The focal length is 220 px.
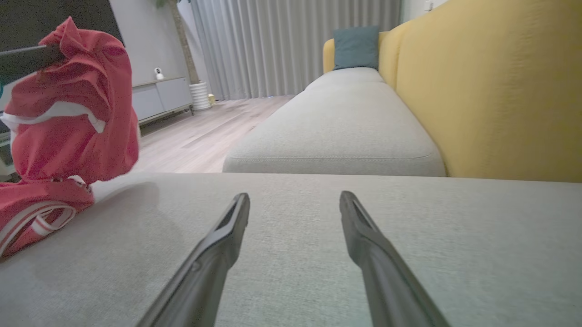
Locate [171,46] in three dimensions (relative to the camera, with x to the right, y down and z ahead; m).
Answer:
(-1.656, -1.877, 3.037)

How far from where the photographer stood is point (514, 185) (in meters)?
0.281

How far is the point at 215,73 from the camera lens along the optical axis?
12.442ft

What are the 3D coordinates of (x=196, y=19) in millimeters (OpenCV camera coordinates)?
(-1488, -2543, 3438)

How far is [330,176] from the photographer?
1.221ft

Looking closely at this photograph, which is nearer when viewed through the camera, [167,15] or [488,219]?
[488,219]

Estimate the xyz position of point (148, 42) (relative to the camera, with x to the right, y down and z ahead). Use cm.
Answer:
(-177.0, -174.3, 271.9)

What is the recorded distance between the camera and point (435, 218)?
0.759 ft

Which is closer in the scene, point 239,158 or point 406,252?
point 406,252

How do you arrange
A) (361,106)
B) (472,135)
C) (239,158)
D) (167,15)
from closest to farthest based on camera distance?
(472,135), (239,158), (361,106), (167,15)

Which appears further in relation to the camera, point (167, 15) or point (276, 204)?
point (167, 15)

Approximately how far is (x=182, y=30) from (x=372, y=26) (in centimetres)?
255.7

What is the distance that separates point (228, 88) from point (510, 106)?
13.367ft

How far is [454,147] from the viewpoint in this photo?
0.481 metres

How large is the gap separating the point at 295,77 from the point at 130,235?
3.691m

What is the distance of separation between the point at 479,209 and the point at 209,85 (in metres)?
4.386

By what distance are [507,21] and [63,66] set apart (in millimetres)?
609

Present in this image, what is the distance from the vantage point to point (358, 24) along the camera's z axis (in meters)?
2.997

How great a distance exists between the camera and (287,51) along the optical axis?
11.038 feet

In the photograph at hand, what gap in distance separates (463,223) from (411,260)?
0.082 metres

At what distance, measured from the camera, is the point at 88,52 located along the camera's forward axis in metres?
0.240

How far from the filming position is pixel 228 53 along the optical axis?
11.762ft

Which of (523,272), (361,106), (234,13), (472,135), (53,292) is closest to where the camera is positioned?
(523,272)
